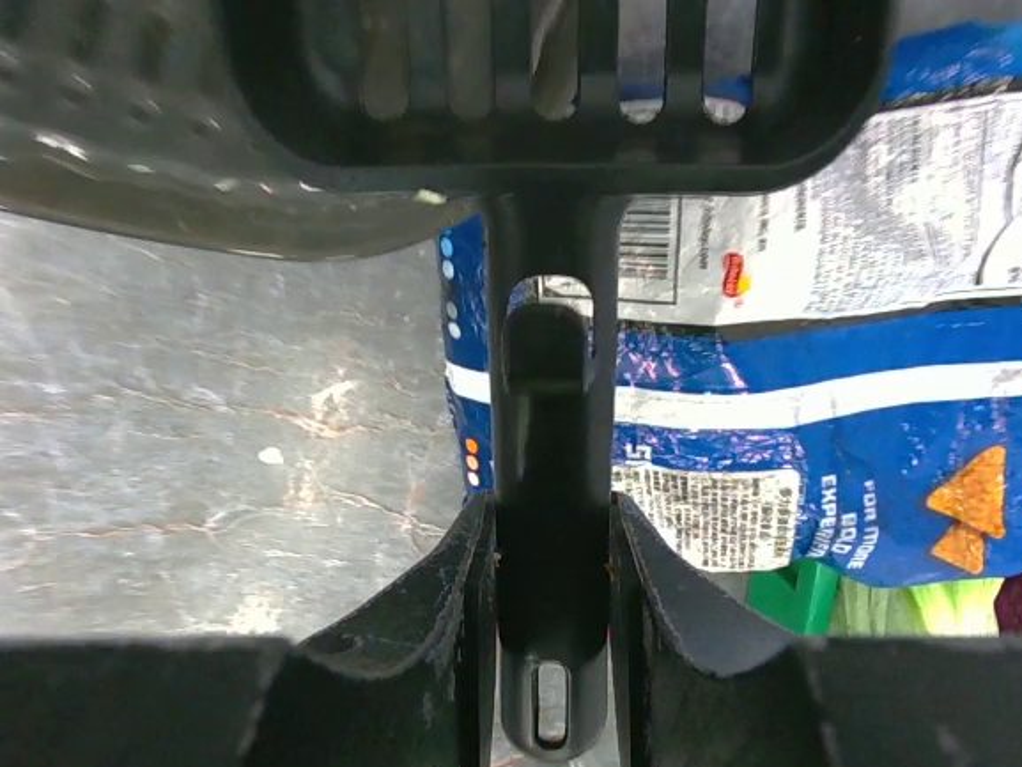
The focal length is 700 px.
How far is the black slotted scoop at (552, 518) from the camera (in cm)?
12.7
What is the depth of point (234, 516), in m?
0.244
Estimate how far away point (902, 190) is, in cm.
18.8
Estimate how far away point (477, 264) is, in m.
0.202
